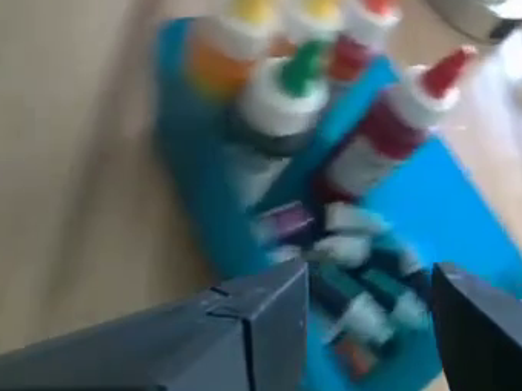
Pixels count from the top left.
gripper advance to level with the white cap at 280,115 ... 0.09 metres
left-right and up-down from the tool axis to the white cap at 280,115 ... left by 0.03 metres, then up by 0.02 metres
